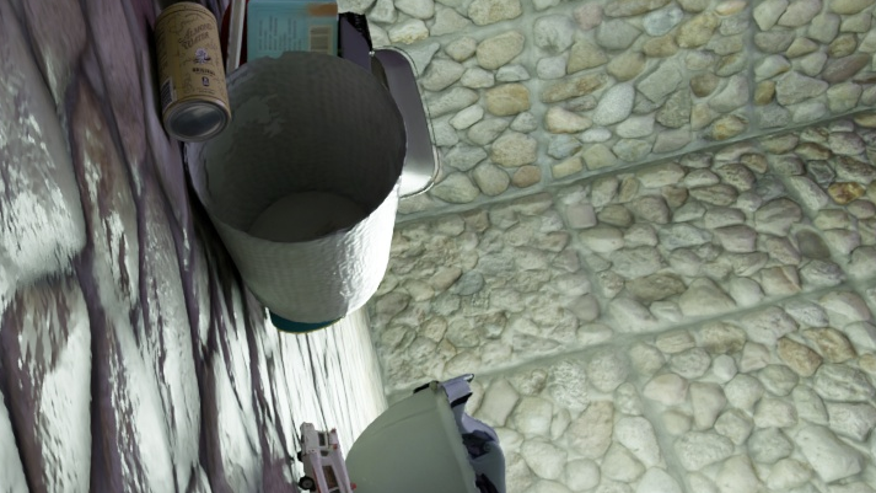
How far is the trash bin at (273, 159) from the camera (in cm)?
73.7
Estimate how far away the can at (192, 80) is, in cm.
65.2
